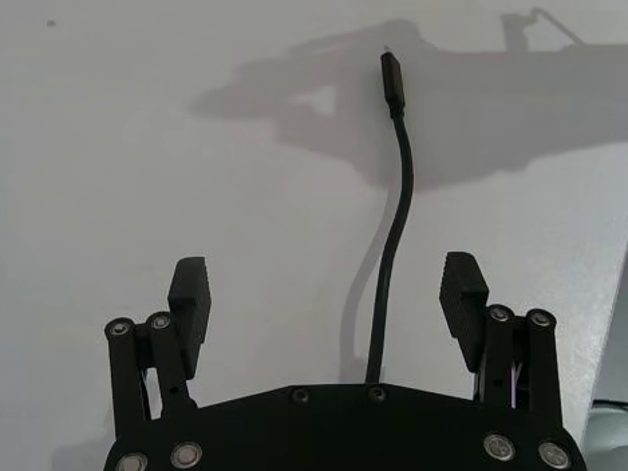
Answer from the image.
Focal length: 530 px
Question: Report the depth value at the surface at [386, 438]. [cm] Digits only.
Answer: 10.7

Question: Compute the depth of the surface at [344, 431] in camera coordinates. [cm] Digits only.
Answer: 10.9

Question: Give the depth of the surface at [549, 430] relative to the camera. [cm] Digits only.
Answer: 10.9

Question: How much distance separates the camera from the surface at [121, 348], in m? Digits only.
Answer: 0.145

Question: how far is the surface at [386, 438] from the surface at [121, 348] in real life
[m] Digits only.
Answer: 0.078

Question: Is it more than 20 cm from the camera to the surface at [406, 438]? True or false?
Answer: false

